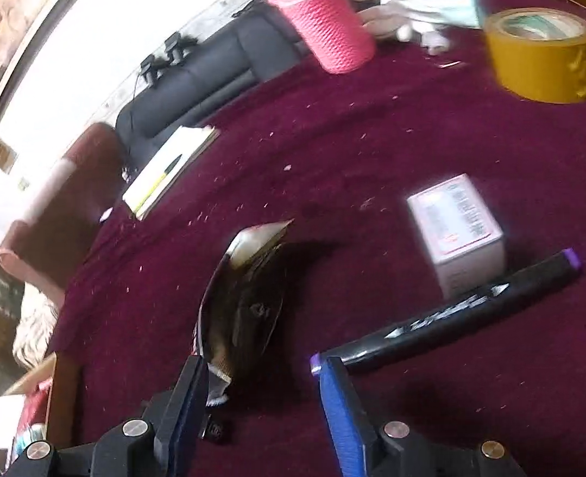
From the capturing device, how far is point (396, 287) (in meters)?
0.18

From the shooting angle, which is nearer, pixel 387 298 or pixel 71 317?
pixel 387 298

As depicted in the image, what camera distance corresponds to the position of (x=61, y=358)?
11.87 inches

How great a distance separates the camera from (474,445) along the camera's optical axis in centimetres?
10.7

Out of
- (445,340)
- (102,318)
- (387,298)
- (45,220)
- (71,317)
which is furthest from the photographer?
(45,220)

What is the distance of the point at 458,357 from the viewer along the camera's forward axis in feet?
0.45

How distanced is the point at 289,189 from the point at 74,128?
204.3cm

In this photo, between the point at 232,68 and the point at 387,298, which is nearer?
the point at 387,298

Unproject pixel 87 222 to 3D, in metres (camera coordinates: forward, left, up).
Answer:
(1.377, 0.974, 0.102)

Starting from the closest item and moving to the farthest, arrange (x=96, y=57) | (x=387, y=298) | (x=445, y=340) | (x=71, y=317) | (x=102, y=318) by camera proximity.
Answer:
(x=445, y=340)
(x=387, y=298)
(x=102, y=318)
(x=71, y=317)
(x=96, y=57)

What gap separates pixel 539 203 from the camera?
158mm

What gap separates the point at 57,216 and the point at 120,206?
0.96 meters

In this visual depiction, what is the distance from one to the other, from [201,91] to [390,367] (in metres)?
1.43

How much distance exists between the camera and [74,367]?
12.41 inches

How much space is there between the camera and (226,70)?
126.1 centimetres

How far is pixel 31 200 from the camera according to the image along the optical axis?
1166mm

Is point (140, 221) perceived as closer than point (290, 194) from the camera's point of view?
No

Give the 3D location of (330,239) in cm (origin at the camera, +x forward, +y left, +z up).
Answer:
(23.4, -2.6, -0.1)

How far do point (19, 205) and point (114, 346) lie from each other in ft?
9.18

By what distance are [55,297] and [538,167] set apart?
1635 mm

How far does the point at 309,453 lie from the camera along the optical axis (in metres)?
0.14

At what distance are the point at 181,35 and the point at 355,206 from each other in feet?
5.12

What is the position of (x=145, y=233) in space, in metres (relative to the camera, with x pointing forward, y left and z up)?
(0.438, 0.207, 0.011)
